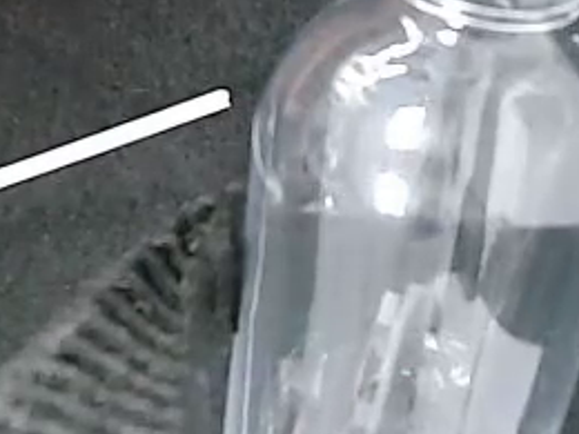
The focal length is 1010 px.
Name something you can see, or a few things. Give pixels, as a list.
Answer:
- uncapped clear plastic bottle (430, 297)

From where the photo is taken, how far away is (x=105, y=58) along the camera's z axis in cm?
18.3

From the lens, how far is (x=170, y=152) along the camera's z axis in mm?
185

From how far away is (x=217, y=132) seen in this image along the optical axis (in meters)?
0.18

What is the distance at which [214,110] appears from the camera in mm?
183

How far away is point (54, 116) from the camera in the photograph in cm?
18.6

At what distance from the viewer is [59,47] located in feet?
0.60
